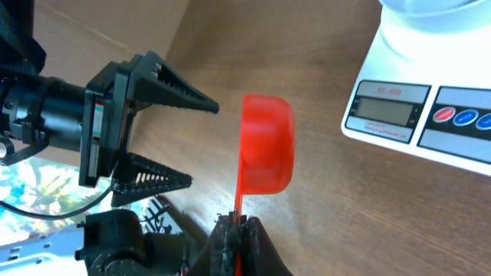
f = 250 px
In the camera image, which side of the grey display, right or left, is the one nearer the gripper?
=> left
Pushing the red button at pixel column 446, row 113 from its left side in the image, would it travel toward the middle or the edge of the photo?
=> the edge
